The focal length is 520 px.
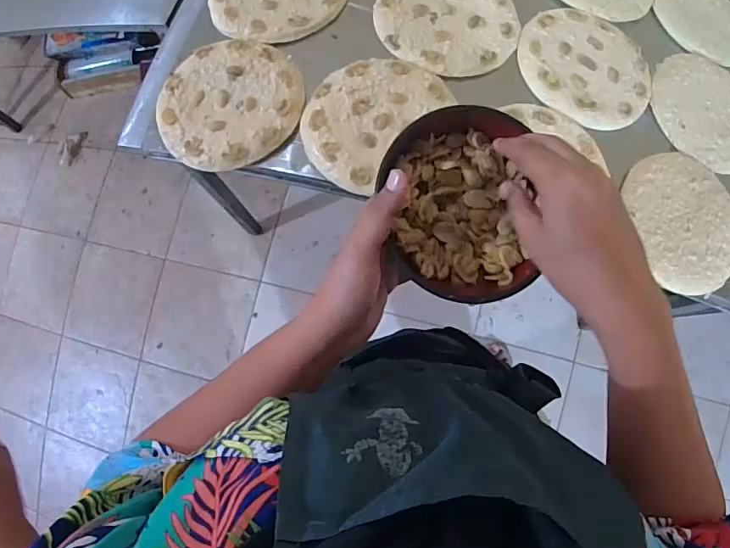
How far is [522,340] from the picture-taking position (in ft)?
4.472

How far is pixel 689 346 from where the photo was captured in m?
1.276

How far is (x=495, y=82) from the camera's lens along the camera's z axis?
2.230 feet

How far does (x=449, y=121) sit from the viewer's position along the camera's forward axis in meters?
0.390

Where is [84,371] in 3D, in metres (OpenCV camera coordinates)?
(-0.830, 0.260, 1.360)

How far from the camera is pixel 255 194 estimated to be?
138.9 cm

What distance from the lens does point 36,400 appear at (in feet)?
4.427

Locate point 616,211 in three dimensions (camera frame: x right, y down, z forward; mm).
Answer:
(145, -40, 279)

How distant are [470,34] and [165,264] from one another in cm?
107.3

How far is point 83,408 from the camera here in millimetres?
1352

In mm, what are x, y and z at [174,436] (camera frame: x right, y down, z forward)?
(-137, 111, 341)

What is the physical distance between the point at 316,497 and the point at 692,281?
1.995 feet

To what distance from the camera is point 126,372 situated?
1368 millimetres

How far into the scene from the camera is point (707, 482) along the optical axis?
28.5 centimetres

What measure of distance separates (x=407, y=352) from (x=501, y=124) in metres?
0.227
